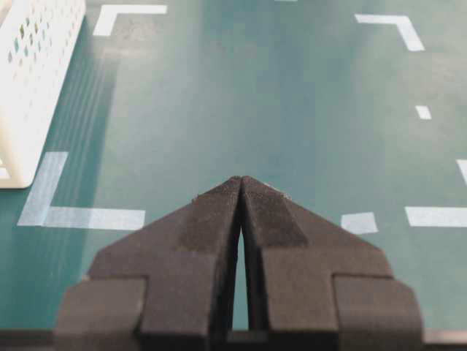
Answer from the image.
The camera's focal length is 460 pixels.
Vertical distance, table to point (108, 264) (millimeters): 205
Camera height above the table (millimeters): 265
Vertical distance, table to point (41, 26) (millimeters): 72
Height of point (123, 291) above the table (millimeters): 207
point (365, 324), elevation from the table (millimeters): 209
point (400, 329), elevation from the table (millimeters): 209
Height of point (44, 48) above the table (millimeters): 55
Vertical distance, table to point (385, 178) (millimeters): 0
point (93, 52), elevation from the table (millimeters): 0
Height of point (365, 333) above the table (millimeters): 209
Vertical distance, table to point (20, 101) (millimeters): 58
